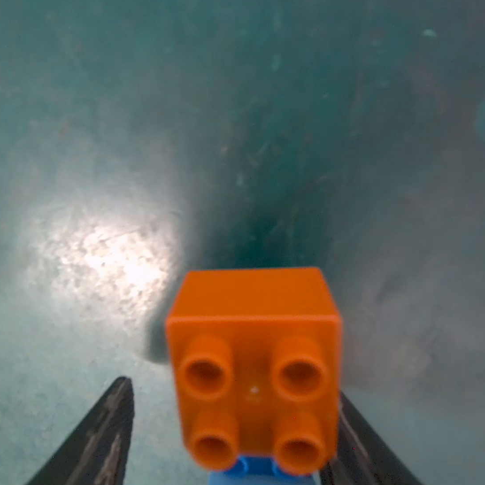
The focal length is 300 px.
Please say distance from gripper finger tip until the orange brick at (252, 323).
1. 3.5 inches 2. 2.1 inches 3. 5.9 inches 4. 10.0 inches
2. 2.1 inches
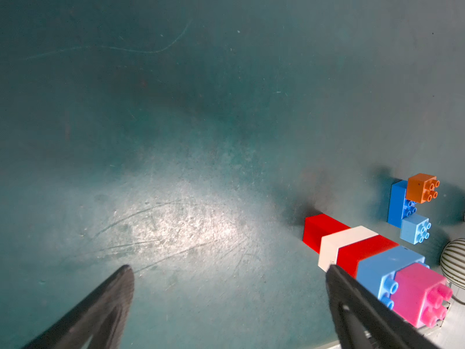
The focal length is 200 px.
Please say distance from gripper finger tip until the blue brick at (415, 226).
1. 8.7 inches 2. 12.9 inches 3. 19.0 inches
2. 12.9 inches
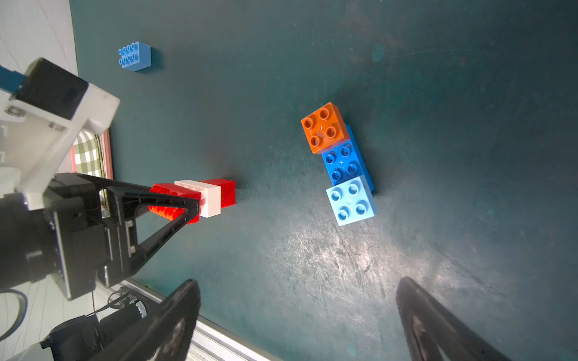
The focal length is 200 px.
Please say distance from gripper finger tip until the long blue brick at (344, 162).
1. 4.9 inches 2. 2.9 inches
1. 4.9 inches
